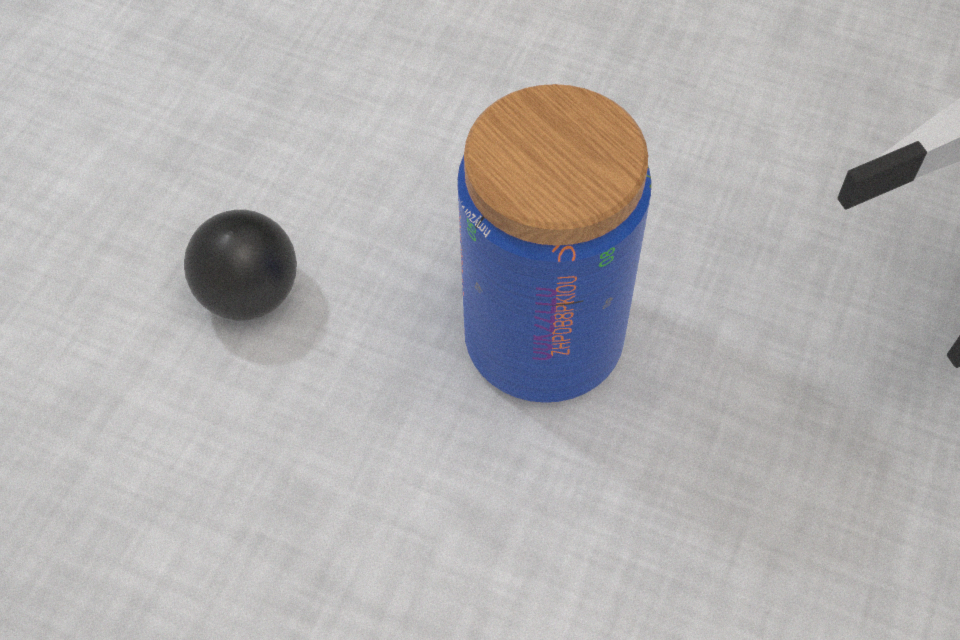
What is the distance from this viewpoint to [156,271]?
25.68 inches

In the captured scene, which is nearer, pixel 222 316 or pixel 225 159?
pixel 222 316

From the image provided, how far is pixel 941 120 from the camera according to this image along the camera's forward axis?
46.6 cm

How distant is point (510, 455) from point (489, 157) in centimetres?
16.6

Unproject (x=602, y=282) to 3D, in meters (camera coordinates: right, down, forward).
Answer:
(0.052, -0.016, 0.517)

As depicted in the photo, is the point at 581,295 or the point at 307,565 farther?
the point at 307,565

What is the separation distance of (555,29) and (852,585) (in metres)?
0.372

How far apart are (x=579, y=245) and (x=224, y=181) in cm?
27.0

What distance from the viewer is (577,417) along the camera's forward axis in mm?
605

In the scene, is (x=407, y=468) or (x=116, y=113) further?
(x=116, y=113)

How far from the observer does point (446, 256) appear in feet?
2.148

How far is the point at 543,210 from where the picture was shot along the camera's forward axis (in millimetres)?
482

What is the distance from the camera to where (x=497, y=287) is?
0.525 metres

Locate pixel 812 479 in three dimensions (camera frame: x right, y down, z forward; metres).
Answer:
(0.161, 0.077, 0.586)

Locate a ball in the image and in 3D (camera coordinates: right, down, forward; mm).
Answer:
(240, 264), at (-117, -27, 592)

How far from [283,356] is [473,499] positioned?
0.415 feet

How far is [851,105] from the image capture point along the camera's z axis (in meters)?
0.705

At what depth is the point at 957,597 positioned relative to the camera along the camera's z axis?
0.555 m
